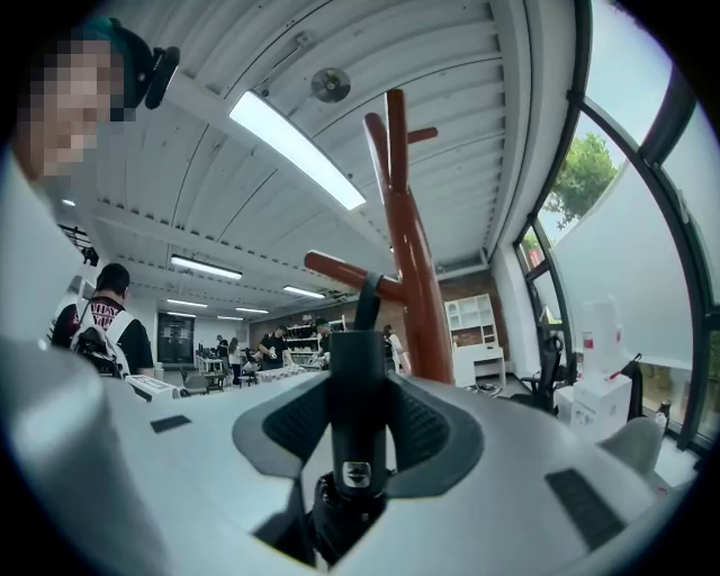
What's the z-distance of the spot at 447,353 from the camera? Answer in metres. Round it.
0.11 m
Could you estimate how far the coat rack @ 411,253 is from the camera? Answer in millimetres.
128 mm
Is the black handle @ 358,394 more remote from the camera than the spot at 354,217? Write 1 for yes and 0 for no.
0
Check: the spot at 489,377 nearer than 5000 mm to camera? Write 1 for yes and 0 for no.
1
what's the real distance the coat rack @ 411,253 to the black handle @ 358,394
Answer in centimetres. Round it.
11 cm
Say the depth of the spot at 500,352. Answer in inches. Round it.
107 in
